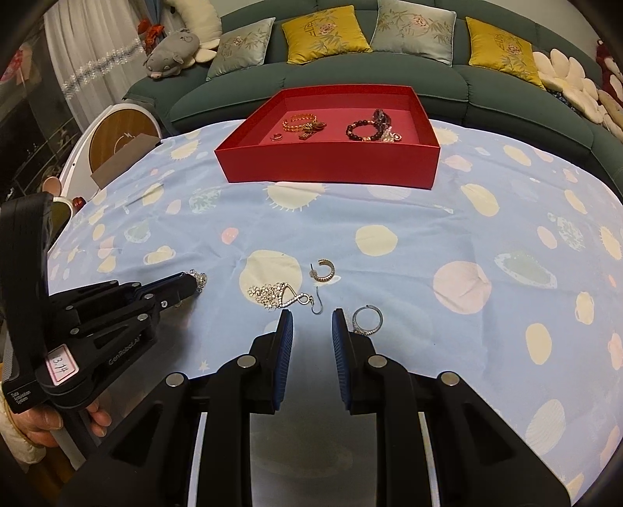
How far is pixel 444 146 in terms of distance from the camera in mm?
264

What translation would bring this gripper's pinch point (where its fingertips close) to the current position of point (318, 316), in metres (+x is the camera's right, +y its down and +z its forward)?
(0.003, 0.008, 0.034)

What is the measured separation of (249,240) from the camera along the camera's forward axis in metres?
0.218

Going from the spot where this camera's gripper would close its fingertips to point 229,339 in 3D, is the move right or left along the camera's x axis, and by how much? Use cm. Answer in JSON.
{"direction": "left", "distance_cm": 6.2}

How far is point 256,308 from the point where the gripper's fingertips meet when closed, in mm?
62

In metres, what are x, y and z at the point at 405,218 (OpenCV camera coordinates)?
(0.084, -0.031, 0.201)

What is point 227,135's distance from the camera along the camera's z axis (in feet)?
1.293

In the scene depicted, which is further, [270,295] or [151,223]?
[151,223]

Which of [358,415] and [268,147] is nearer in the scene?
[358,415]

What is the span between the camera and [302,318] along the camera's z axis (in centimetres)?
16.4

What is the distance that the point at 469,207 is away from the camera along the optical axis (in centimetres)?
19.6

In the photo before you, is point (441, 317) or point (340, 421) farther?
point (441, 317)

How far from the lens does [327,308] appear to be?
16.5 centimetres

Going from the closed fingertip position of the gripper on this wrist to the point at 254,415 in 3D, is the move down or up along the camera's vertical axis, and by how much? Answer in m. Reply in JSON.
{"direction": "down", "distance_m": 0.068}

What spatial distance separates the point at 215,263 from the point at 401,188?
0.196m

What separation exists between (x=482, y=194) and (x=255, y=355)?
0.845 ft

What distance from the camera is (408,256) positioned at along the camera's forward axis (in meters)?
0.178

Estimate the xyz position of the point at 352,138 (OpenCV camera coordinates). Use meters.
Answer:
(0.056, -0.158, 0.302)

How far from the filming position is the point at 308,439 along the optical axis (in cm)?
11.3

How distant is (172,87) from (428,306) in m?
1.541

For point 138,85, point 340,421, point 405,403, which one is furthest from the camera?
point 138,85

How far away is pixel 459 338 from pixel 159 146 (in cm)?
68.3

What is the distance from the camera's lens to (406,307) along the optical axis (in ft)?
0.506

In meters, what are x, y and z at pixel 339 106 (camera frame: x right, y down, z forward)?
(0.051, -0.268, 0.380)

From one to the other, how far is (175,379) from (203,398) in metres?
0.012

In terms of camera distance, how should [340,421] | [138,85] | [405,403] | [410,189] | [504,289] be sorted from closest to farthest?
1. [405,403]
2. [340,421]
3. [504,289]
4. [410,189]
5. [138,85]

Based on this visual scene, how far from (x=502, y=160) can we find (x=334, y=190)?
250 millimetres
